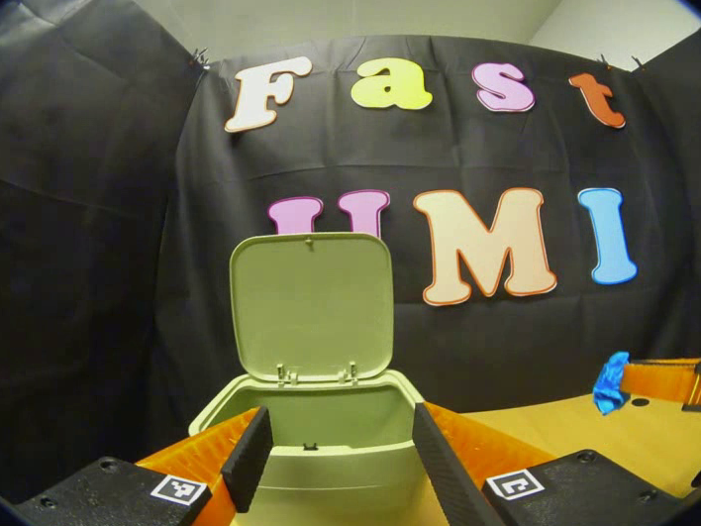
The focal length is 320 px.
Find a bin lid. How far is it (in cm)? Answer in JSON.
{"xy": [309, 278], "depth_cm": 36.1}
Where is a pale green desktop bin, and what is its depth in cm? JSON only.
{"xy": [357, 417], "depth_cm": 36.0}
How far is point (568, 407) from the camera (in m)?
0.574
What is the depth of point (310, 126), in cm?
78.4
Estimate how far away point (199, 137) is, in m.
0.846
